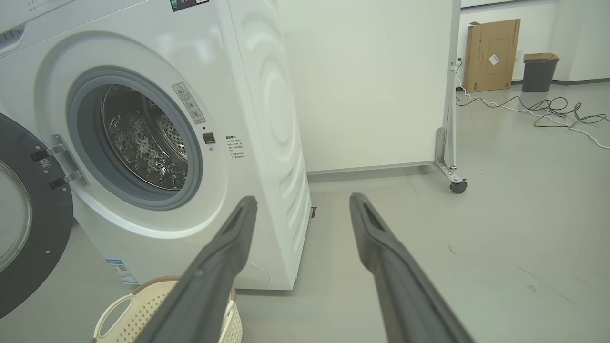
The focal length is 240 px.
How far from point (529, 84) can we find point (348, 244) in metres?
2.729

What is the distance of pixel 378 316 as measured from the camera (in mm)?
542

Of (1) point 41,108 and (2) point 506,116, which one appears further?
(2) point 506,116

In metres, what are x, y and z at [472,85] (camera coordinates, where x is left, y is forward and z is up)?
(-1.810, 2.506, 0.931)

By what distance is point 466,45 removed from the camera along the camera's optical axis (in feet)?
7.769

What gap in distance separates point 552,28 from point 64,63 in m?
3.807

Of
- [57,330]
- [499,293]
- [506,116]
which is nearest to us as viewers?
[499,293]

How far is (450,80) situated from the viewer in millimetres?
934

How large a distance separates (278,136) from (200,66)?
0.243 metres

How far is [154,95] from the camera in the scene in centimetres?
44.2

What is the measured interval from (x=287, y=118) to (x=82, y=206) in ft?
1.935

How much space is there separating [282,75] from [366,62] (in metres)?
0.447

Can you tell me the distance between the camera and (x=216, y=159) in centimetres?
48.9

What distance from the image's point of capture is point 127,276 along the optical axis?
71.0 centimetres

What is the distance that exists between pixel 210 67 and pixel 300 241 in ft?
1.844

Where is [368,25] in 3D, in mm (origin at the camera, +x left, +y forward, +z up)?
(-237, 872, 546)

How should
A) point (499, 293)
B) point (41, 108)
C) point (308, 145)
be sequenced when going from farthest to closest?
point (308, 145) > point (499, 293) > point (41, 108)

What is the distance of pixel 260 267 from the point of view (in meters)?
0.599

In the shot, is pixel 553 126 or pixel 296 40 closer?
pixel 296 40

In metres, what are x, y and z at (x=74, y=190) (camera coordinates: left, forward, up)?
(0.580, 0.574, -0.047)

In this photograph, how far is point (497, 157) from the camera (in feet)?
3.778

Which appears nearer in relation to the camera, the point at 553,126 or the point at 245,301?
the point at 245,301

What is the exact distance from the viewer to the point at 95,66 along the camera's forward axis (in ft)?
1.409
